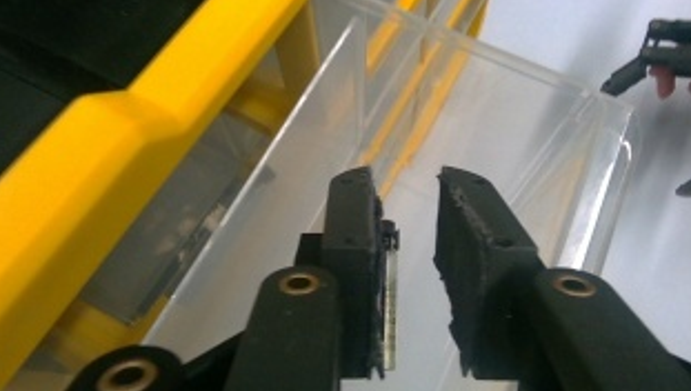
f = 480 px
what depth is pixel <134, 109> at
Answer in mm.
Roughly 92 mm from the viewpoint.

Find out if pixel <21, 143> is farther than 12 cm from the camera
no

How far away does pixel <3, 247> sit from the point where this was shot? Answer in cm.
7.9 cm, roughly.

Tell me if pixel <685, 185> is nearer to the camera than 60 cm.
yes

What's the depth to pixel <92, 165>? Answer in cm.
Maybe 8.5 cm.

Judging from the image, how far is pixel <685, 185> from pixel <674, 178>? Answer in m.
Roughly 0.101 m.

